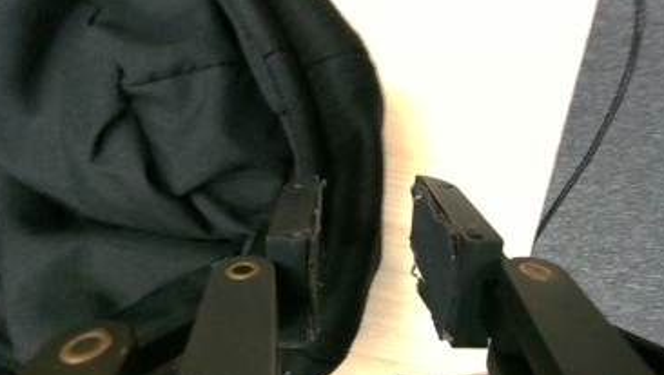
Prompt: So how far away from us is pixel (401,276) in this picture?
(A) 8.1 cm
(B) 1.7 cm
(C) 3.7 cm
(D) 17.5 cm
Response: D

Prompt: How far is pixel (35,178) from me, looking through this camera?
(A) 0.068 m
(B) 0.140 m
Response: B

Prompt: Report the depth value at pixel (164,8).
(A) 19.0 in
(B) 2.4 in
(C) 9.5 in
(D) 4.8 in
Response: D

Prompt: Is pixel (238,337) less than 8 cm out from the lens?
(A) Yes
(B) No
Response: A

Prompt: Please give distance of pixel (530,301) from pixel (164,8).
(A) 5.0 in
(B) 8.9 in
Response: A

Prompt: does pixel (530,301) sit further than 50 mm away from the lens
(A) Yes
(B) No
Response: A

